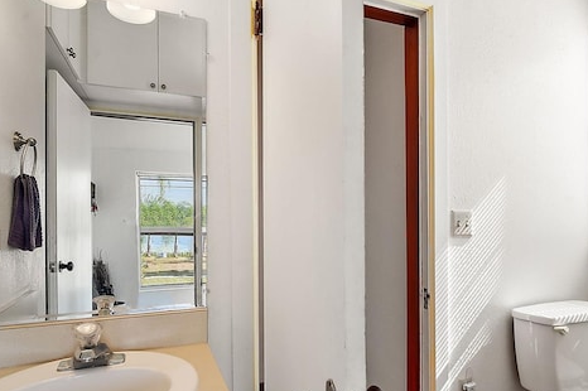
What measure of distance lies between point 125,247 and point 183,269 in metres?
0.18

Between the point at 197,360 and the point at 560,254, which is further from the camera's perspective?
the point at 560,254

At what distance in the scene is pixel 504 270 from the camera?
1526 millimetres

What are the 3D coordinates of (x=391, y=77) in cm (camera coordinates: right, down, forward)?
(50, -59, 190)

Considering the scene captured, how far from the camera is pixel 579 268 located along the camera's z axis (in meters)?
1.71

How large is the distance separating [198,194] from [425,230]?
2.86ft

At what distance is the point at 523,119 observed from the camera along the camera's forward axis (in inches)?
62.7

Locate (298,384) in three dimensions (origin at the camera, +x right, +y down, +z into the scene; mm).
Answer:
(10, 423, 790)

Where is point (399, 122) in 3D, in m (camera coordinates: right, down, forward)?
(0.51, -0.35, 1.79)

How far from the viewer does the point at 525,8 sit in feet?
5.30

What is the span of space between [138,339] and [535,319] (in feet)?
4.85

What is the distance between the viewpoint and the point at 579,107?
173 cm

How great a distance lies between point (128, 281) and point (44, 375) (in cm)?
31

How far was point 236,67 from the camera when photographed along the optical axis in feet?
3.99

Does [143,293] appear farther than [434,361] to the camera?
No

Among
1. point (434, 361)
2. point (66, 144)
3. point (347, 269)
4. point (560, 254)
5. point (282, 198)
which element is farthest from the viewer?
point (560, 254)

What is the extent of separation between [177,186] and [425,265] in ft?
3.18

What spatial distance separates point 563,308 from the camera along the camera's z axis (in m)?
1.50

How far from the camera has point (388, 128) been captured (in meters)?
1.90

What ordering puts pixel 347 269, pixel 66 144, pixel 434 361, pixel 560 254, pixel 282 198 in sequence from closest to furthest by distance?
pixel 347 269 < pixel 282 198 < pixel 66 144 < pixel 434 361 < pixel 560 254

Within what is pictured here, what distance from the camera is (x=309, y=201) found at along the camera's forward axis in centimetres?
72

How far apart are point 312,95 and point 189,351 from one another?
777 mm
